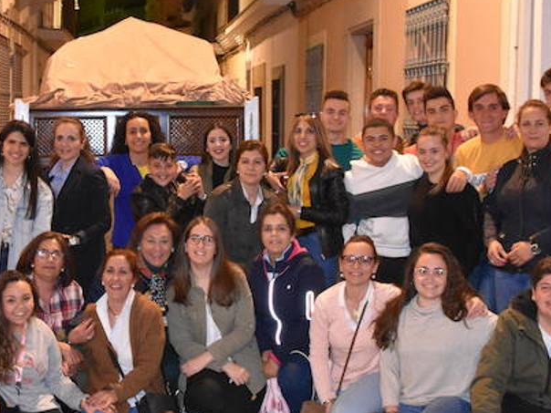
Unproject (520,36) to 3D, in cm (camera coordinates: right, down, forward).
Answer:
(188, -132, 837)

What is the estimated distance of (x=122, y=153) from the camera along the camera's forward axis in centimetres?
779

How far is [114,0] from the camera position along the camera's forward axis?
58827 mm

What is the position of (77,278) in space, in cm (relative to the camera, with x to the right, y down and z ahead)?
(-130, 48, 688)

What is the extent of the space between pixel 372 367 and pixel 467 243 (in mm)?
983

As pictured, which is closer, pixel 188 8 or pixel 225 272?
pixel 225 272

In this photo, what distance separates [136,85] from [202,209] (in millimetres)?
3031

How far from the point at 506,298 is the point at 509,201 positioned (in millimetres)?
592

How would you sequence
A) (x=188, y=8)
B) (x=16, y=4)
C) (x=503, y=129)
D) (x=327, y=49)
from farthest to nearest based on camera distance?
(x=188, y=8), (x=16, y=4), (x=327, y=49), (x=503, y=129)

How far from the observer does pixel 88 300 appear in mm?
6935

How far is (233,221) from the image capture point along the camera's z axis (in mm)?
6844

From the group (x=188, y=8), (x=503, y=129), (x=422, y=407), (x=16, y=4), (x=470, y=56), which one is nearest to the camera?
(x=422, y=407)

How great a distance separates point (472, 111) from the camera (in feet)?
21.9

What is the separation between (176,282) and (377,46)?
24.3 feet

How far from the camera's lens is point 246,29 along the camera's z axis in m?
24.6

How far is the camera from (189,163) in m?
9.32

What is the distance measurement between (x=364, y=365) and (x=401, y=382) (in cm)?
29

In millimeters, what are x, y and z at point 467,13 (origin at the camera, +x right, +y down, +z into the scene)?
(1714, -1740, 9696)

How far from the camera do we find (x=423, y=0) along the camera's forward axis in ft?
35.9

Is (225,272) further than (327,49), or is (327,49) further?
(327,49)

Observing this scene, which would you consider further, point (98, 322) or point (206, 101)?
point (206, 101)

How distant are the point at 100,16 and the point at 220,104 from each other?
159 feet

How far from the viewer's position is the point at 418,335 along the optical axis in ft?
18.3
